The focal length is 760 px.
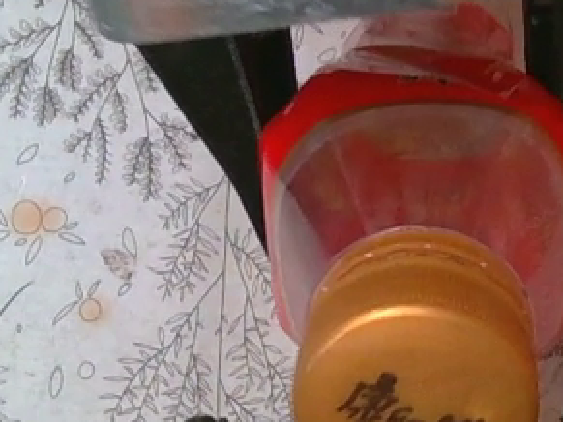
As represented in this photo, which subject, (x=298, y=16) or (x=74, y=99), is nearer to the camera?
(x=298, y=16)

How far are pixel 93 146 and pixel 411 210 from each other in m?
0.210

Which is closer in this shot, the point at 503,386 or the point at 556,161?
the point at 503,386

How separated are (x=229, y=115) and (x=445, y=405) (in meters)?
0.075

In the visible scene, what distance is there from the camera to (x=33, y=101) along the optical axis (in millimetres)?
304

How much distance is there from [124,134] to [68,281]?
60mm

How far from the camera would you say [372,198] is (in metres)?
0.120

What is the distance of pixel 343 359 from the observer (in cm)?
8.7

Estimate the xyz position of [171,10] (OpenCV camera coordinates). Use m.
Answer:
(-0.011, -0.019, 0.075)

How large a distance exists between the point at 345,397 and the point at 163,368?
8.59 inches

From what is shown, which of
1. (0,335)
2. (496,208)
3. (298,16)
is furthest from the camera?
(0,335)

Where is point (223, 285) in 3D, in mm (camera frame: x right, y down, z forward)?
(-22, 29, 304)

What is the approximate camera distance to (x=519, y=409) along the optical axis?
85 mm

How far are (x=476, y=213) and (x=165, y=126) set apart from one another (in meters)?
0.207

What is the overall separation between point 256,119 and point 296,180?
0.020 metres

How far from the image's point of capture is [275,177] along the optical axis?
13.5cm

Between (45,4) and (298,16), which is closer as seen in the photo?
(298,16)

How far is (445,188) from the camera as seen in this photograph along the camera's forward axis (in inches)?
4.67

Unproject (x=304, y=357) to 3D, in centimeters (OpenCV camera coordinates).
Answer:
(0.3, 1.7, 9.0)

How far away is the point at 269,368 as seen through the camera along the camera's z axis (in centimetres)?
30.2

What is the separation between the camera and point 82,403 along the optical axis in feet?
0.959

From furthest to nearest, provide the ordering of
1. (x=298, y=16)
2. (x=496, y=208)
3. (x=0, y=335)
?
(x=0, y=335), (x=496, y=208), (x=298, y=16)

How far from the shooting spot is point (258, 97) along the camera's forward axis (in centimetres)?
14.3
